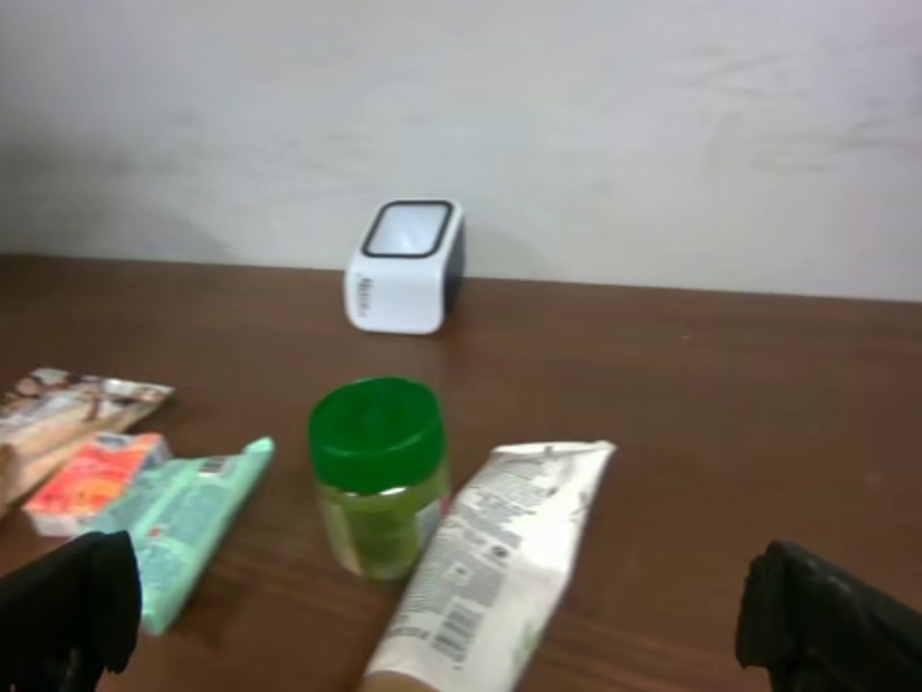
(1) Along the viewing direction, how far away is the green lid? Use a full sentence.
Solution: From the viewpoint of this photo, the green lid is 295 mm away.
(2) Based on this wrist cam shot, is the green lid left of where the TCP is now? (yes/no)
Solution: Yes
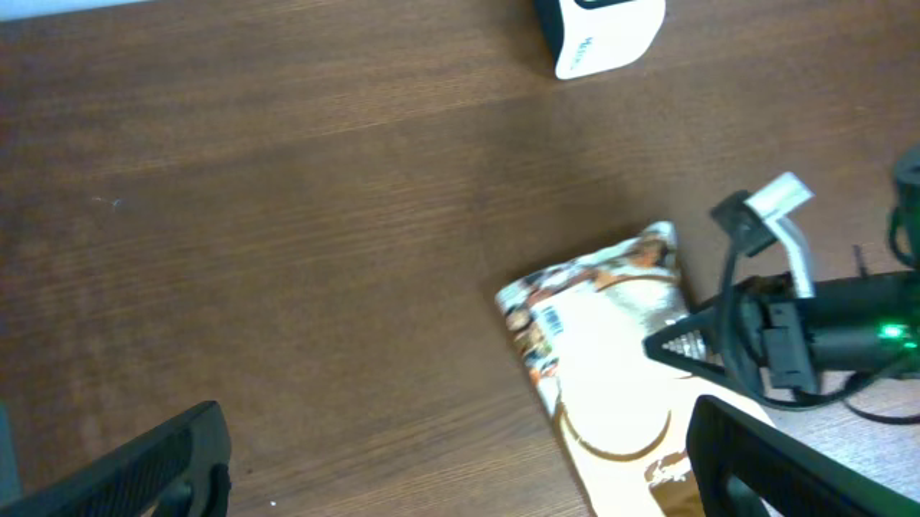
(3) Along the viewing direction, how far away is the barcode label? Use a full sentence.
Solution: From the viewpoint of this photo, the barcode label is 378 mm away.
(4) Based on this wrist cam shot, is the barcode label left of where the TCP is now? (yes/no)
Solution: No
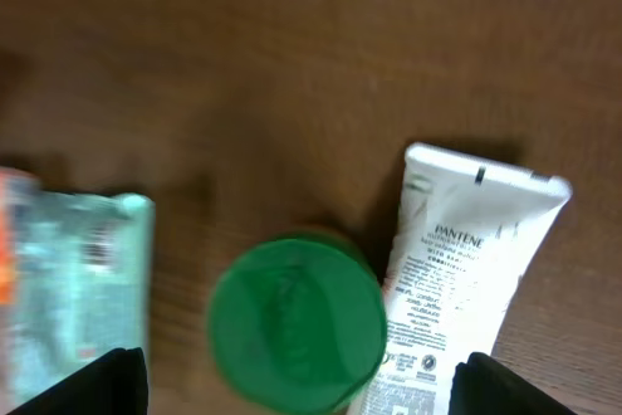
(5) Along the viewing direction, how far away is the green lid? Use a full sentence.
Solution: From the viewpoint of this photo, the green lid is 146 mm away.
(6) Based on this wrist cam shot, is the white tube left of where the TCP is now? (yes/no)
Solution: No
